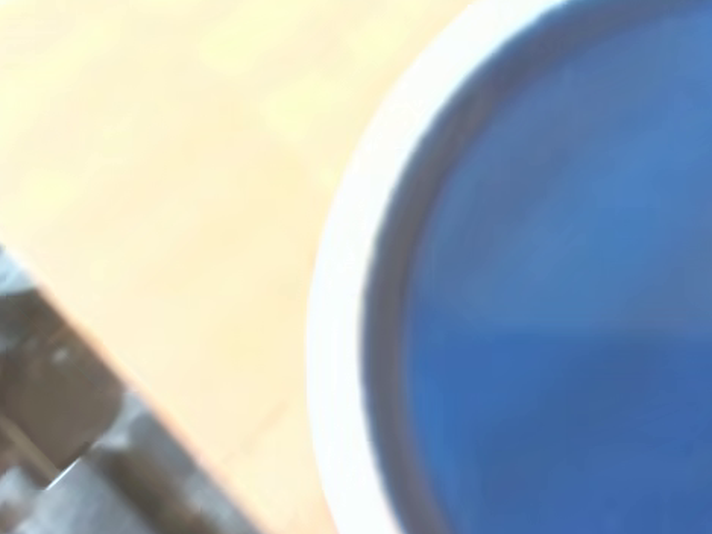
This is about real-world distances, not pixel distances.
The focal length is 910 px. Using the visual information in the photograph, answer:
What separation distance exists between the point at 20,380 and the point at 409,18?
0.148m

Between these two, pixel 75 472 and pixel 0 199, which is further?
pixel 75 472

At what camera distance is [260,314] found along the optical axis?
0.576 ft

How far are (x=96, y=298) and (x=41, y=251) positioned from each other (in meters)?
0.014

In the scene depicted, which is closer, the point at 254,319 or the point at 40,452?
the point at 254,319

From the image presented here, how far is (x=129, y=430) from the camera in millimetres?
255

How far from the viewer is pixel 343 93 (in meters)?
0.178

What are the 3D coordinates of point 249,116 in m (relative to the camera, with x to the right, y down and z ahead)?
(-0.021, -0.029, 0.178)

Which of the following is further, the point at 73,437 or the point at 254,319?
the point at 73,437

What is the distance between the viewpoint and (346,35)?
17.9 cm

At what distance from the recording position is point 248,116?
17.8 cm

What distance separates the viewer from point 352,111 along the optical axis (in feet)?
0.584

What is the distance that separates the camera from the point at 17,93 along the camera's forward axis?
180 mm

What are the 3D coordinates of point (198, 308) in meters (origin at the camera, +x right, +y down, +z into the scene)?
(-0.030, 0.008, 0.175)

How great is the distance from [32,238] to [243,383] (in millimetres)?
48

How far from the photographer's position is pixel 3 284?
25.2cm

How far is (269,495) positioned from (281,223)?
5.2 cm

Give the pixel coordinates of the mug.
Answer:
(623,317)
